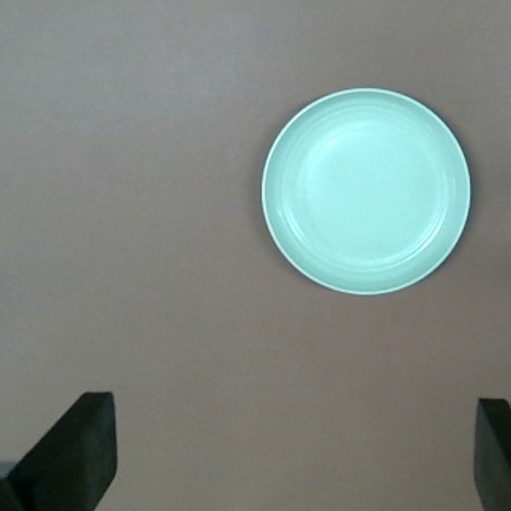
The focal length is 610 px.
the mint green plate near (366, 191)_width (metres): 0.20
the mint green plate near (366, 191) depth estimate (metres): 0.61
